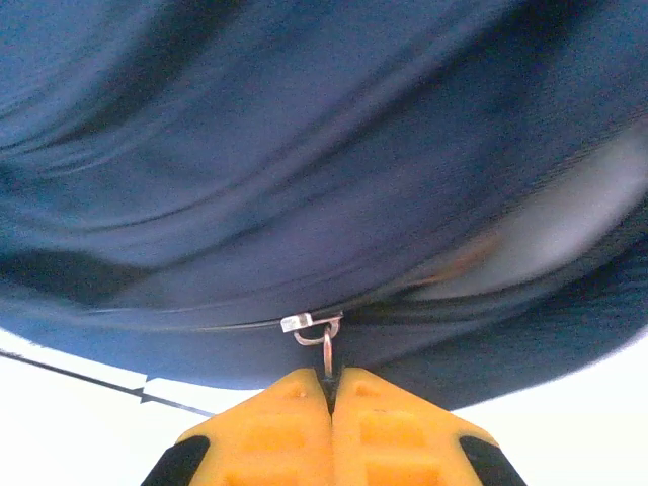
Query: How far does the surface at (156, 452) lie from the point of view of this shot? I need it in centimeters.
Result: The camera is 14.9 centimeters from the surface at (156, 452).
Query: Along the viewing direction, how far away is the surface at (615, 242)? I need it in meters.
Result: Roughly 0.111 meters.
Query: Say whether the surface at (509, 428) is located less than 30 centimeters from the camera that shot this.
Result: Yes
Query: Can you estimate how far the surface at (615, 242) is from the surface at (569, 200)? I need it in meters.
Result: Estimated: 0.017 meters.
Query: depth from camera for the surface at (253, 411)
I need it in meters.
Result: 0.071 meters, roughly.
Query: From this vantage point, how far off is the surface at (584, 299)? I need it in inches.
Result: That's 4.5 inches.
